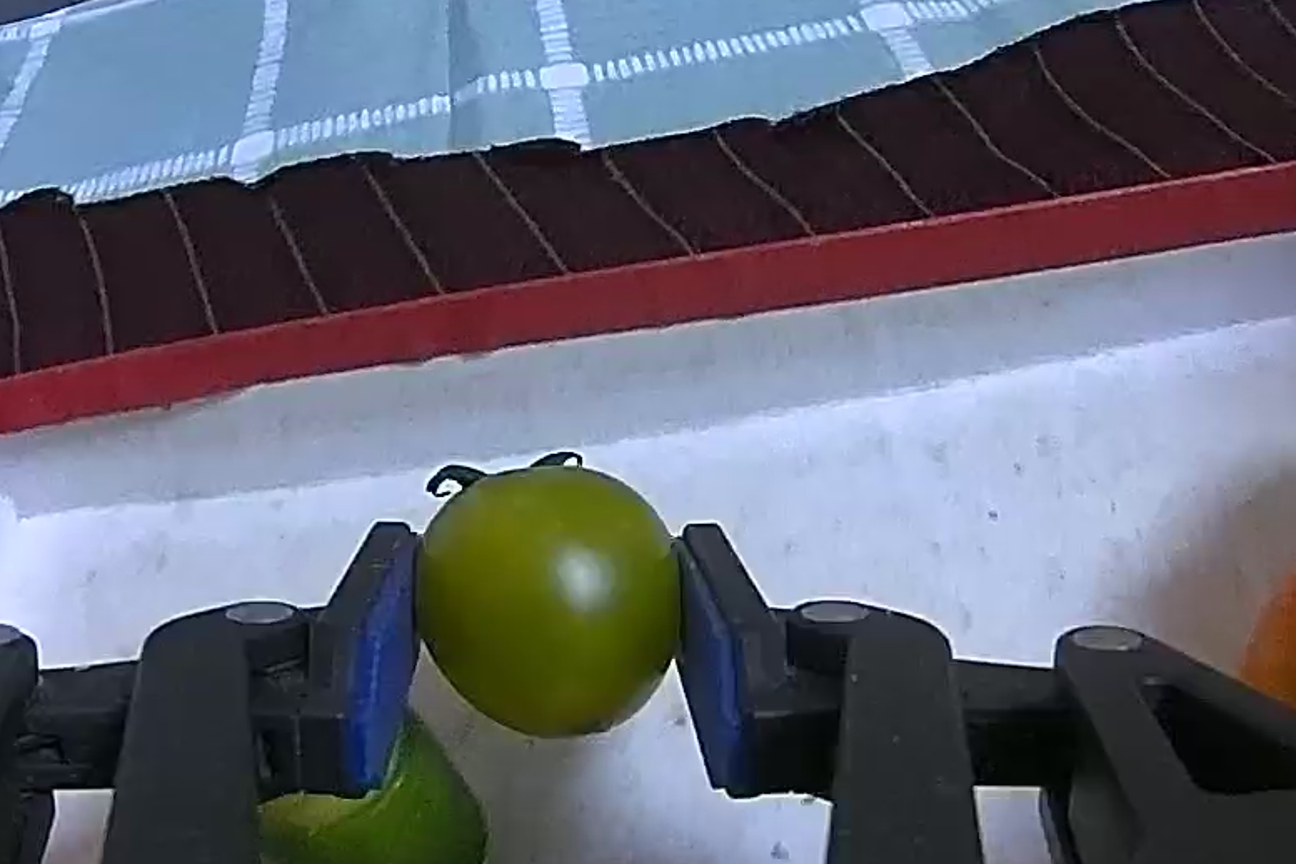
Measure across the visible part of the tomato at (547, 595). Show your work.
Real size ≈ 3.3 cm
Edge pixels: (547, 456), (547, 739)
Size in pixels = 739 − 456 = 283 px
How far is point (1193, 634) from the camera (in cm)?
16.9
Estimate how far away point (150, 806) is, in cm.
7.2
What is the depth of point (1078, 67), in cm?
28.7
